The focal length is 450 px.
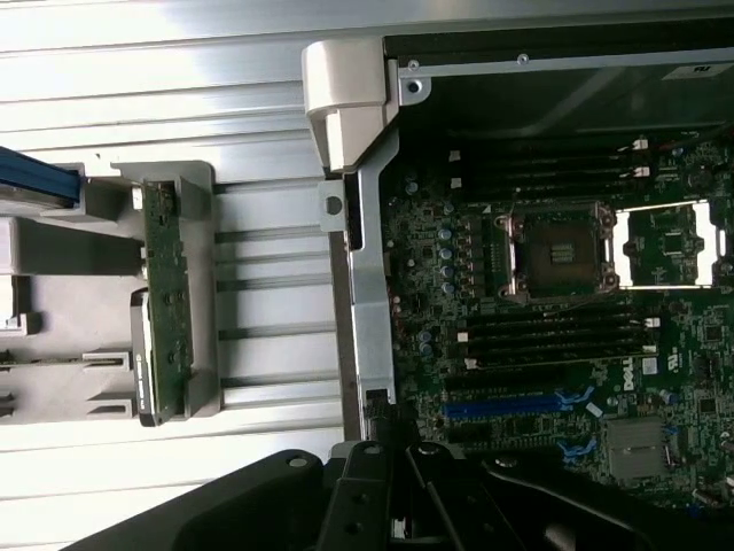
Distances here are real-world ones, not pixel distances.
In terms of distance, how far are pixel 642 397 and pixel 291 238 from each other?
0.311 m

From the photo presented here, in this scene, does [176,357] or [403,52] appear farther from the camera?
[176,357]

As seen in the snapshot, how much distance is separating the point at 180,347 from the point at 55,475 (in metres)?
0.174

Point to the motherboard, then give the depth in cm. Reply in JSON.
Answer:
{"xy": [551, 323], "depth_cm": 35.3}

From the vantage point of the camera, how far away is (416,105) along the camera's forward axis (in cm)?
20.6

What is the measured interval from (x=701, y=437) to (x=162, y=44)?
0.544 m

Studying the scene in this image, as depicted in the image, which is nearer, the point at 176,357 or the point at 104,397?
the point at 176,357

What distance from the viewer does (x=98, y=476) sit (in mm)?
372

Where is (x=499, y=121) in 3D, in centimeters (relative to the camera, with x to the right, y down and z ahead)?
(9.4, -11.2, 31.5)

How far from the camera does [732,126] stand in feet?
1.124

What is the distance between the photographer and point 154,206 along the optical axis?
0.958ft

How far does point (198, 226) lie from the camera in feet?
1.192

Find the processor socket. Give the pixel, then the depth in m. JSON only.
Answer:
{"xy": [562, 251], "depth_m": 0.353}

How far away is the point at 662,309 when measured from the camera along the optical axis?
0.358 meters

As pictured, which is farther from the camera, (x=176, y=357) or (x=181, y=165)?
(x=181, y=165)

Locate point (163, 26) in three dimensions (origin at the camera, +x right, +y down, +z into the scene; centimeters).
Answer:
(-16.6, -20.8, 36.6)

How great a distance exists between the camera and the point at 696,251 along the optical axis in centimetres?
32.4

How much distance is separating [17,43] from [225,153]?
0.192m

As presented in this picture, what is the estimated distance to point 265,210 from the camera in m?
0.368

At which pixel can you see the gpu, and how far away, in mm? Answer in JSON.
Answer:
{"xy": [169, 301], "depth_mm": 307}
